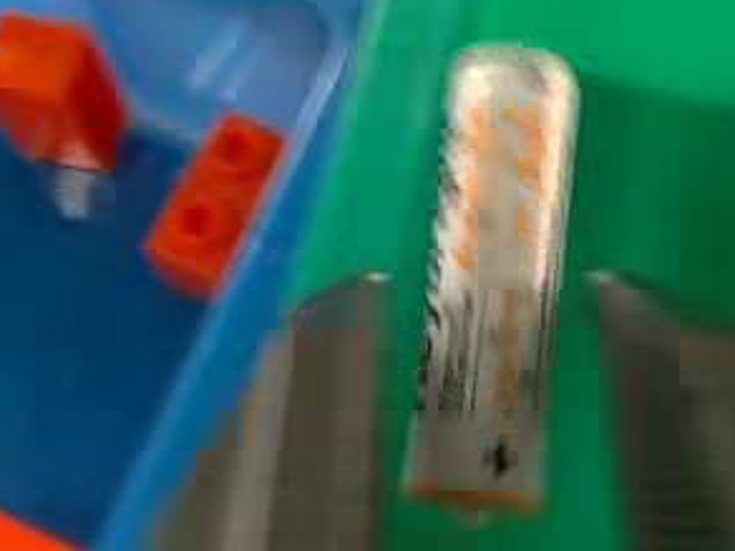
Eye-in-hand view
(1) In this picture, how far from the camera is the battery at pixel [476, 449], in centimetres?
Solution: Around 11 centimetres.
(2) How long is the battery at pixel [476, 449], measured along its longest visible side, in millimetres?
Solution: About 56 millimetres, I think.
